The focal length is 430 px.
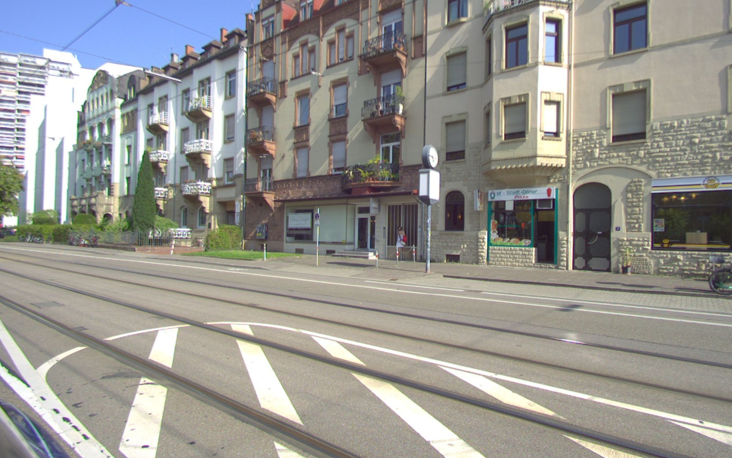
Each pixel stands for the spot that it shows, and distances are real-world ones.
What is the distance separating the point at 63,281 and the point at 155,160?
101 feet

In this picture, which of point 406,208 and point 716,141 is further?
point 406,208

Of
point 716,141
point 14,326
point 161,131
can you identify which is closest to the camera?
point 14,326

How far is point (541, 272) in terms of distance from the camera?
17.1m

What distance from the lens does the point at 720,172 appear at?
1461 centimetres

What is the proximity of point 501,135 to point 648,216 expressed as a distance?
6.52m

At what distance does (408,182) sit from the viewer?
75.9ft

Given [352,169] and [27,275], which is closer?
[27,275]

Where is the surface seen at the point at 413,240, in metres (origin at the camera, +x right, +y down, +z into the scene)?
(2.63, 0.63, 23.13)

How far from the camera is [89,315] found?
7574mm

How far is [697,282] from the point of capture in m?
13.9

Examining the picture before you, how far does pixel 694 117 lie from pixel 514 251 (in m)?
8.22

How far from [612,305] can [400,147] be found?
15085mm

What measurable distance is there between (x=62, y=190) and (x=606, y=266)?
71.7 metres

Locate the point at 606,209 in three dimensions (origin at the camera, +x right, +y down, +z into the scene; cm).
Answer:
(979, -77, 1706)

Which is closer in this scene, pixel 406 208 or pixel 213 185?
pixel 406 208

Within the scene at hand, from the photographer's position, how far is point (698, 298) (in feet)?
38.2

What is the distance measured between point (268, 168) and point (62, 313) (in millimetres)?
24703

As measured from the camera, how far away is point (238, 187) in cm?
3329

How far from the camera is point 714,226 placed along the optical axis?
18.8 metres

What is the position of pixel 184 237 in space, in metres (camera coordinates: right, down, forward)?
(-16.60, 0.77, 39.52)

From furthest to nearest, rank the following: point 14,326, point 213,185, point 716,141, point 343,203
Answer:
point 213,185, point 343,203, point 716,141, point 14,326

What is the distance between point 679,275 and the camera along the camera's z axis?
15207mm
